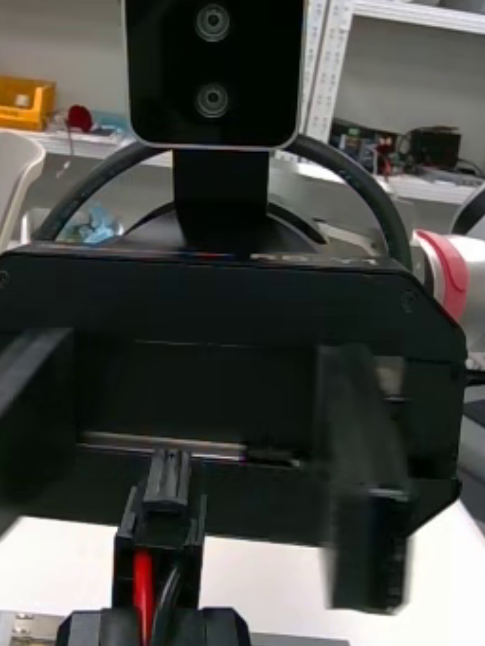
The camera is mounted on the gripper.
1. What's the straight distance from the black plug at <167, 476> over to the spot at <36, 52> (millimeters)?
2844
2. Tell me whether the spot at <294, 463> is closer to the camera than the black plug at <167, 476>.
Nope
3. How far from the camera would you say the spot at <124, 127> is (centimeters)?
268.2
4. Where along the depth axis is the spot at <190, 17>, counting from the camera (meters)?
0.171
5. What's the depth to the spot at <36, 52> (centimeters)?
266.8
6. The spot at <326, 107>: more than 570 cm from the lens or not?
Nope
